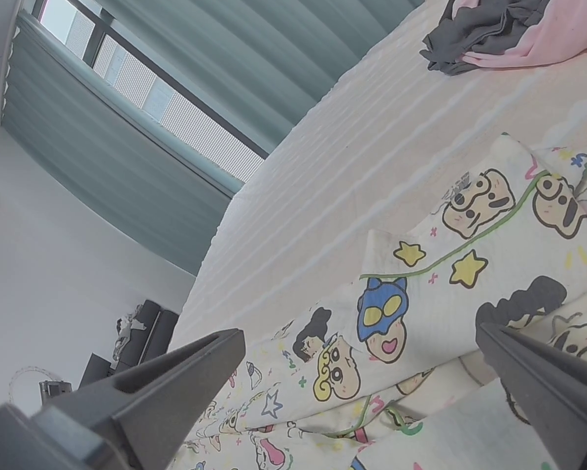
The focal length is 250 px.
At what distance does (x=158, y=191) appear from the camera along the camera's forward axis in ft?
6.648

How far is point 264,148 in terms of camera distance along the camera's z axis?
5.606 feet

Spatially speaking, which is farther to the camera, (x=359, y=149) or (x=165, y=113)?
(x=165, y=113)

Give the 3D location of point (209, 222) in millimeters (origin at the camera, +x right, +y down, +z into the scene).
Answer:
(-709, -98, 2171)

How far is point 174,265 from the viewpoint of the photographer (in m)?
2.644

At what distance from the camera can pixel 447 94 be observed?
25.8 centimetres

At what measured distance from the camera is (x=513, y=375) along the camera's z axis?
2.12 inches

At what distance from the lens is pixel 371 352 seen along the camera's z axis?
0.150 metres

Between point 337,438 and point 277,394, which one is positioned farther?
point 277,394

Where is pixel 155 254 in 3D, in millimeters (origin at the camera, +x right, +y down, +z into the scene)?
(-1434, 217, 2579)

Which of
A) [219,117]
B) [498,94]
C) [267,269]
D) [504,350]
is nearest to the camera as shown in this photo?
[504,350]

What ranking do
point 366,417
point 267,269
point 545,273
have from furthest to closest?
point 267,269 > point 366,417 > point 545,273

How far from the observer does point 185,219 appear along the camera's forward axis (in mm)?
2198

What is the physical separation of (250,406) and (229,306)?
0.309 metres

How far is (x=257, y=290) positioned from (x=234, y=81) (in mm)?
1415

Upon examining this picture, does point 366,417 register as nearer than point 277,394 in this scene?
Yes

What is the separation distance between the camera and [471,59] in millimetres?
219

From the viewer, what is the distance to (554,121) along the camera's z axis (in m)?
0.116

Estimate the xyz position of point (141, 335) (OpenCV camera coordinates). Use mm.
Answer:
(-1303, 852, 2030)

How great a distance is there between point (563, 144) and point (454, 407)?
18.3 centimetres

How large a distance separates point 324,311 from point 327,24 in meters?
1.481

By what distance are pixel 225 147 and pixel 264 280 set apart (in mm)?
1578

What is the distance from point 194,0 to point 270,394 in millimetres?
1775
